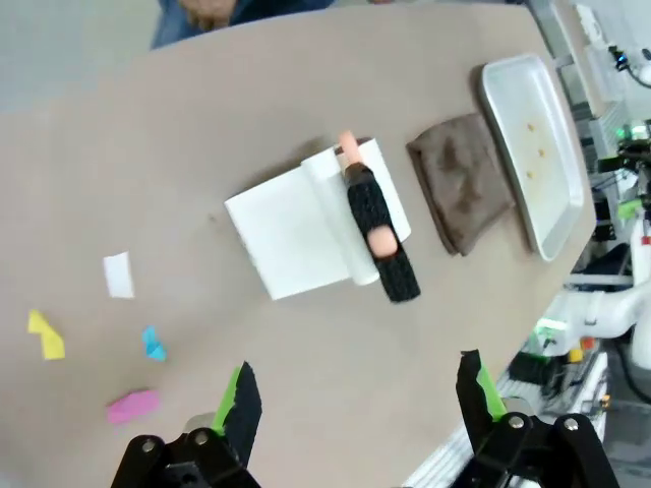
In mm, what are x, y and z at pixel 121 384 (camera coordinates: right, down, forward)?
(-174, 116, 268)

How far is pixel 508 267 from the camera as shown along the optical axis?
54.9cm

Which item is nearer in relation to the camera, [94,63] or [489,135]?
[489,135]

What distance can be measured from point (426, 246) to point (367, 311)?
0.118 m

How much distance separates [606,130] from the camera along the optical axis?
4.531 feet

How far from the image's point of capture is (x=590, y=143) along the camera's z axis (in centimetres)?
155.0

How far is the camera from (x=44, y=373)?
0.233 metres

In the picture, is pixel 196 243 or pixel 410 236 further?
pixel 410 236

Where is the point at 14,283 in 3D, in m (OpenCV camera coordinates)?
(-0.252, 0.027, 0.223)

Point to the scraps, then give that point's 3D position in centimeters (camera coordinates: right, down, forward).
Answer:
[133,406], at (-16.6, 13.6, 27.2)

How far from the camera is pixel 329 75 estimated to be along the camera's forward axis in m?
0.378

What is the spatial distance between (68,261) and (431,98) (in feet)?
1.528

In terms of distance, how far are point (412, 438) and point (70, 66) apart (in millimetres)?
1315

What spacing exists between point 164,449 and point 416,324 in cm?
39.1

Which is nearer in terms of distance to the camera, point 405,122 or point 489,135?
point 405,122

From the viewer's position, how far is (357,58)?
39.9cm

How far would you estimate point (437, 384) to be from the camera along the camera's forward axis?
462mm

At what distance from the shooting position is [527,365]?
2.543ft
